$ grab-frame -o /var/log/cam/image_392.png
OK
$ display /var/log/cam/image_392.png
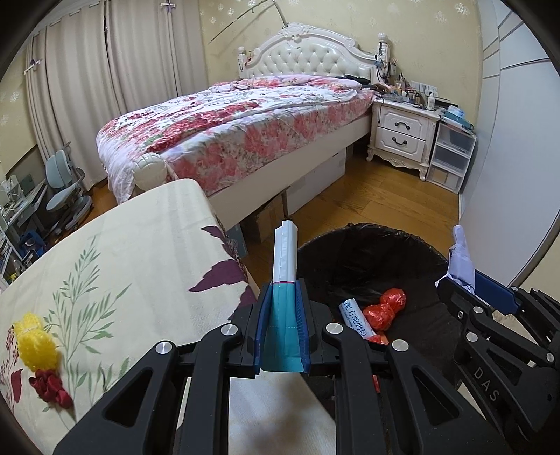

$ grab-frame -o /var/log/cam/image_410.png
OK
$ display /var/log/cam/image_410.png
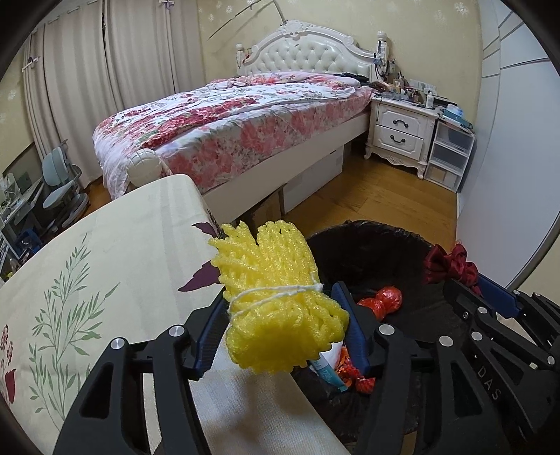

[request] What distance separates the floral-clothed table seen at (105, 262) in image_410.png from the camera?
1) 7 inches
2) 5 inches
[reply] 1
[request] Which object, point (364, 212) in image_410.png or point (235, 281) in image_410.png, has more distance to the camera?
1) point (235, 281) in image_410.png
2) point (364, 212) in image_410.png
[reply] 2
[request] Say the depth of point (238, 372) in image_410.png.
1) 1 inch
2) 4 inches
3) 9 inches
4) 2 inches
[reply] 2
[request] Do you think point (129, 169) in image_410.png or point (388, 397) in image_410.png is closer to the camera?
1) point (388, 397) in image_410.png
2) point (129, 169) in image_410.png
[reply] 1
